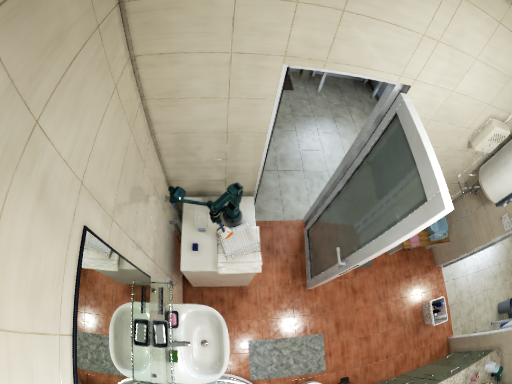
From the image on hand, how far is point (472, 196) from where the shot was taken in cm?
234.4

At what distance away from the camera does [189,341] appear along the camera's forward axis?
1494 millimetres

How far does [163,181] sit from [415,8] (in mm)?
1815

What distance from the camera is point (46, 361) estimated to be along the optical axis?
0.372 meters

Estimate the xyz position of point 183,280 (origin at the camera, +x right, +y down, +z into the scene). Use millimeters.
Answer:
(-743, 907, 2544)

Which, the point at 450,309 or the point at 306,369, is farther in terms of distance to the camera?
the point at 450,309

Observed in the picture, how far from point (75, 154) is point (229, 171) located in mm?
1270

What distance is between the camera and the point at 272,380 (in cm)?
214.5

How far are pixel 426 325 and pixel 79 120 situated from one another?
3715 millimetres

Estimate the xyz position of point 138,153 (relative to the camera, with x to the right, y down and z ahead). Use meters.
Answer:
(-0.580, -0.190, 1.211)

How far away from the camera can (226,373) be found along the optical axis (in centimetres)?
213.9

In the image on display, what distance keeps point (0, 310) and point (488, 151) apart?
2.716 metres

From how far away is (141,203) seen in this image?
127.2 cm

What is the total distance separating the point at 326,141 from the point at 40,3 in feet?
11.998

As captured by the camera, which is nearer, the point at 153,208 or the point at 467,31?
the point at 467,31

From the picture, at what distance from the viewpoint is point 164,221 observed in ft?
5.977

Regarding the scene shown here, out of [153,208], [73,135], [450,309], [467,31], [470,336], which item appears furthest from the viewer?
[450,309]

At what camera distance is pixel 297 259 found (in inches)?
109.94

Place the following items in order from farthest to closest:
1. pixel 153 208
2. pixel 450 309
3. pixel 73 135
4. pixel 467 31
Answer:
1. pixel 450 309
2. pixel 153 208
3. pixel 467 31
4. pixel 73 135

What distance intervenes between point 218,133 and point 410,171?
3.474 feet

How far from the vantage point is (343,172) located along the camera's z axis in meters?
2.058

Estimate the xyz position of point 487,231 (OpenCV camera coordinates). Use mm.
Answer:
(2534, 432, 2095)

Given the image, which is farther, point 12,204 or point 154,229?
point 154,229
